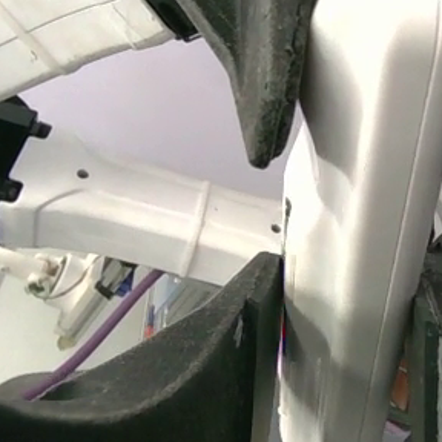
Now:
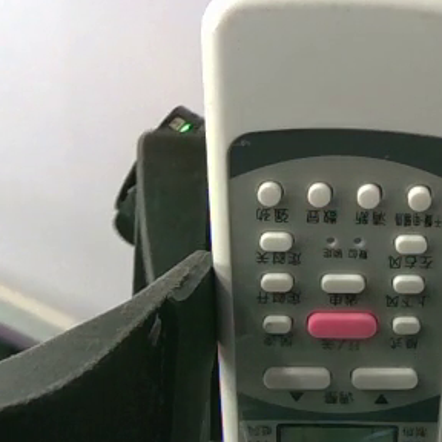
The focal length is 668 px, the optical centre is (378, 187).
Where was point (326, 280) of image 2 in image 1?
moved
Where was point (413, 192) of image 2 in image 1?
moved
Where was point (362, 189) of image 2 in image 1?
moved
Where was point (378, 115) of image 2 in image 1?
out of view
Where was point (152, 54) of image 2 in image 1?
out of view
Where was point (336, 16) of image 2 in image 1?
moved
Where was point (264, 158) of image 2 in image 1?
moved
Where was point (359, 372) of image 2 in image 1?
moved
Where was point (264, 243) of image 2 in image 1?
moved
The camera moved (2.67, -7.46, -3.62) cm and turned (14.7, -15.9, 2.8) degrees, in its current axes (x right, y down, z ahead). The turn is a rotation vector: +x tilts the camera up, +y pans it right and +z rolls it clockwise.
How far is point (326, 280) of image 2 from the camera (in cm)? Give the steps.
Match in image 1: it moved, so can't triangulate
Estimated depth ≈ 13.5 cm
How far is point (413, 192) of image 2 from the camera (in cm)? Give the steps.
Match in image 1: it moved, so can't triangulate
Estimated depth ≈ 13.1 cm
